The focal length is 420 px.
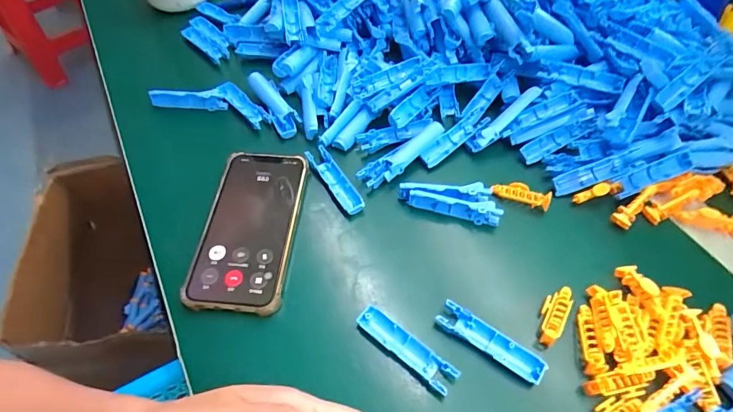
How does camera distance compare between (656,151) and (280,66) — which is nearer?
(656,151)

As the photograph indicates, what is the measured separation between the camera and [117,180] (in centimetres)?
79.5

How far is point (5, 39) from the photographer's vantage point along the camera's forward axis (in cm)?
167.3

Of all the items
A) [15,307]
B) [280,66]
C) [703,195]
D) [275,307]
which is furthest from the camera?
[15,307]

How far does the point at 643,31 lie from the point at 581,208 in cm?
19.8

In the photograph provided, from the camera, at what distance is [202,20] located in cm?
52.3

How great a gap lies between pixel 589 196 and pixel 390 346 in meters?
0.217

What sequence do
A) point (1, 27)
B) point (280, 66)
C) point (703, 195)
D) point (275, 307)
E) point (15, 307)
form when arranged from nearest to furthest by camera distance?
1. point (275, 307)
2. point (703, 195)
3. point (280, 66)
4. point (15, 307)
5. point (1, 27)

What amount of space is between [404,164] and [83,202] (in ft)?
2.456

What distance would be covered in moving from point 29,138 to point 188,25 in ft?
5.380

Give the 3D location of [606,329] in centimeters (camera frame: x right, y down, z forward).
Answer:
(16.4, 8.4, 29.0)

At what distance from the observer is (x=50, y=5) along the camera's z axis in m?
1.913

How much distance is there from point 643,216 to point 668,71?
14.2 cm

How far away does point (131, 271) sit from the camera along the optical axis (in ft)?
3.319

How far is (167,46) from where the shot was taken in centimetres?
55.9

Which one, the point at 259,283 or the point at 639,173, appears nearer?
the point at 259,283

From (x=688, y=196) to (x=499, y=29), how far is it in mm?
233

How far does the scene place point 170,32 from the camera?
0.537 m

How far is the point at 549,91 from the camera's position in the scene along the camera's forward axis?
410 mm

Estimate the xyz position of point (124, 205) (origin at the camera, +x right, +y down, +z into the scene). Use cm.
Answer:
(-48.3, -0.2, 84.6)

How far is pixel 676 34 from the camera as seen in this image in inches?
16.27

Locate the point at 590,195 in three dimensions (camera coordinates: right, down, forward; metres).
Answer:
(0.193, -0.009, 0.364)

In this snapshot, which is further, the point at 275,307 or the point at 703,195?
the point at 703,195
